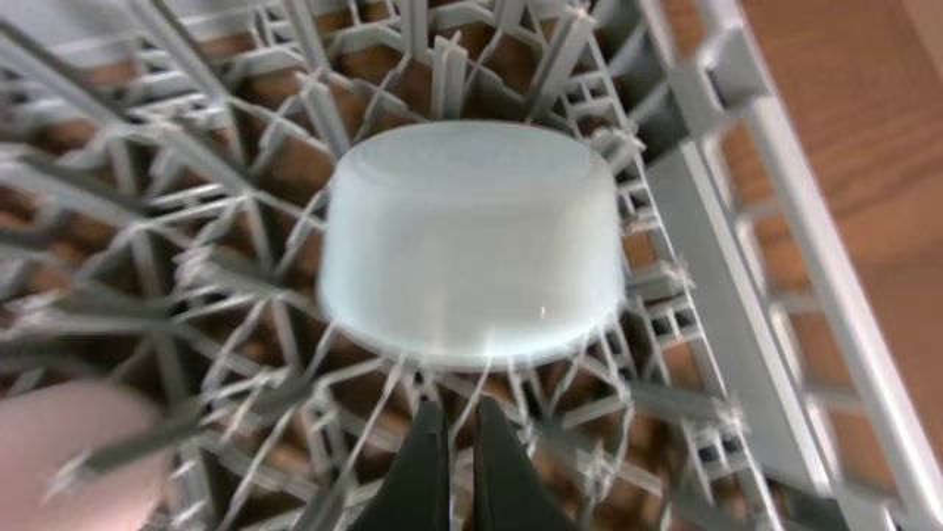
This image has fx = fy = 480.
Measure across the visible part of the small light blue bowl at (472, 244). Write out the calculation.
Real size ≈ 10.1 cm
Edges: (324, 238), (622, 251)
Apparent size = sqrt((622 - 324)^2 + (251 - 238)^2) = 298 px
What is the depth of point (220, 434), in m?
0.222
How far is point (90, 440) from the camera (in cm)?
18.3
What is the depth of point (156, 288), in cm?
22.9
